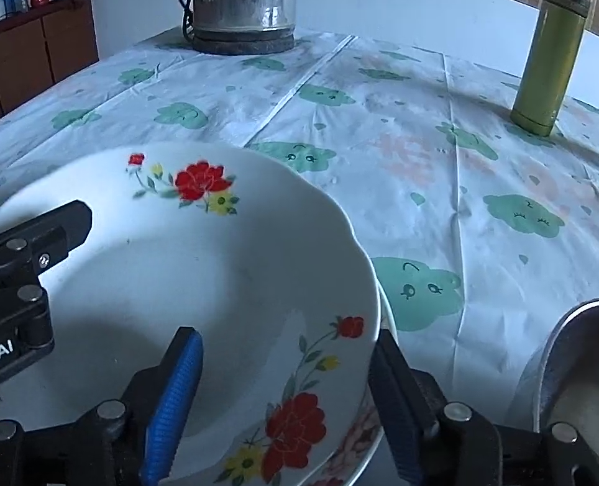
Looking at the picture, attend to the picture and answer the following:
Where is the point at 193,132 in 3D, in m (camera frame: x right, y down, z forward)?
(-0.089, -0.094, 0.306)

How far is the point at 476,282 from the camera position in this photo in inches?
8.04

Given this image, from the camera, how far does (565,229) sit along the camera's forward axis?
0.824 feet

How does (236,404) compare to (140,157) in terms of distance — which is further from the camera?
(140,157)

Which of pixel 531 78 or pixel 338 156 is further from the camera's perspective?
pixel 531 78

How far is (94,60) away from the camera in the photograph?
77.32 inches

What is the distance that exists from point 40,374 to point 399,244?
20.0 cm

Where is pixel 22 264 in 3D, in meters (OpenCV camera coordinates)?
(-0.081, 0.007, 0.091)

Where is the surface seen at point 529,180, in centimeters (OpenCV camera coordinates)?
(20.9, -5.6, 29.8)

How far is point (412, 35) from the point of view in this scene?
1.482 m

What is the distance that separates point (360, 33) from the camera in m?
1.545

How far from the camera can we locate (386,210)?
247 millimetres

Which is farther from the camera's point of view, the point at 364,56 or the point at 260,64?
the point at 364,56

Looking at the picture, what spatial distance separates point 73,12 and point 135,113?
2.116 m

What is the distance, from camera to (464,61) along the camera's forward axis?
23.16 inches

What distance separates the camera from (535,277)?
21.2cm

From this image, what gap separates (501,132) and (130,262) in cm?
38.4

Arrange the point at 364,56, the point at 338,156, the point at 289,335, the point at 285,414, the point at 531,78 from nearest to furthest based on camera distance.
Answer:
the point at 285,414 < the point at 289,335 < the point at 338,156 < the point at 531,78 < the point at 364,56

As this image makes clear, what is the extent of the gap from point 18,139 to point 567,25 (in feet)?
1.955

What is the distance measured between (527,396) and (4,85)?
220.7 centimetres

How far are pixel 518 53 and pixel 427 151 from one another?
1.595m

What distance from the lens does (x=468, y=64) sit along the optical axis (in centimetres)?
57.7

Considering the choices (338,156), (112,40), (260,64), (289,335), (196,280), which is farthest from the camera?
(112,40)
